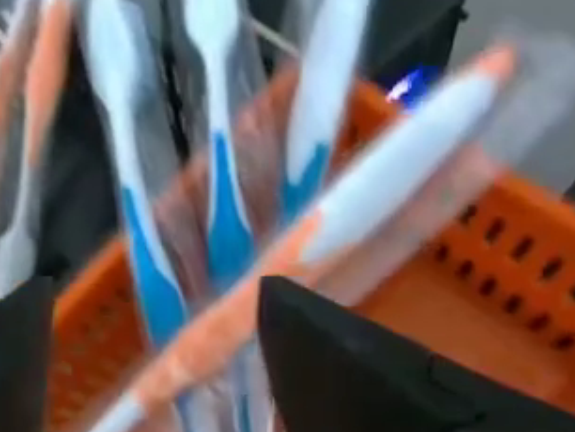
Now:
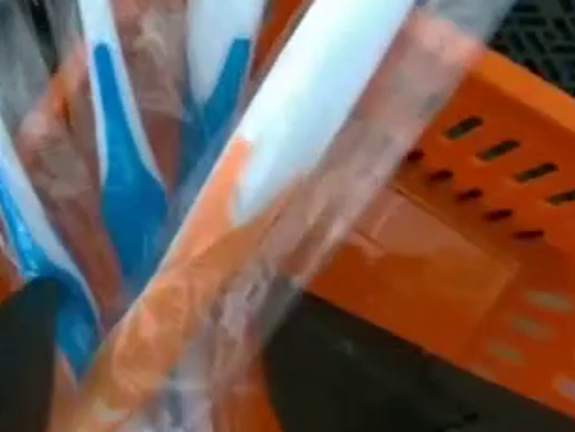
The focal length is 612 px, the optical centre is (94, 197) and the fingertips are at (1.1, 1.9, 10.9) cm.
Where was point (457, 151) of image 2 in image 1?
[495, 255]
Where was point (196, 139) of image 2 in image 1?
[282, 208]
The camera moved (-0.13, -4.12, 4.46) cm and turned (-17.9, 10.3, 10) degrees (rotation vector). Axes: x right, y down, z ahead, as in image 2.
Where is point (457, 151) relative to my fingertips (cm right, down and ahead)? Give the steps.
Match in image 1: (495, 255)
Lens distortion: small
Corrected for the turn = (495, 255) rotated by (17.9, -10.3, -10) degrees = (351, 7)
Shift in y = 7 - 151 = -144 px
Pixels from centre = 7 - 197 = -190 px
Depth = (focal length * move down - pixels from centre * move ahead) / shift = (612 * (-4.12) - (-190) * 4.46) / (-144) = (-2521.44 - (-847.4)) / (-144) = -1674.04 / (-144) = 11.6 cm
Right of the camera = (x - centre x) * depth / focal length = (457 - 94) * 11.6 / 612 = 6.9 cm
Down from the camera = (y - centre y) * depth / focal length = (151 - 197) * 11.6 / 612 = -0.9 cm
From the fingertips = (right, down, depth) - fingertips = (6.9, -0.9, 11.6) - (1.1, 1.9, 10.9) = (5.8, -2.8, 0.7) cm
Would closing now pinch that exact spot? no
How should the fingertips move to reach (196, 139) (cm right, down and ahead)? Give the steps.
Match in image 1: (282, 208)
Lens distortion: small
Corrected for the turn = (282, 208) rotated by (17.9, -10.3, -10) degrees = (155, -9)
Shift in y = -9 - 139 = -148 px
Pixels from centre = -9 - 197 = -206 px
Depth = (focal length * move down - pixels from centre * move ahead) / shift = (612 * (-4.12) - (-206) * 4.46) / (-148) = (-2521.44 - (-918.76)) / (-148) = -1602.68 / (-148) = 10.8 cm
Right of the camera = (x - centre x) * depth / focal length = (196 - 94) * 10.8 / 612 = 1.8 cm
Down from the camera = (y - centre y) * depth / focal length = (139 - 197) * 10.8 / 612 = -1.0 cm
From the fingertips = (right, down, depth) - fingertips = (1.8, -1.0, 10.8) - (1.1, 1.9, 10.9) = (0.7, -2.9, -0.1) cm
Would closing now pinch that exact spot? no
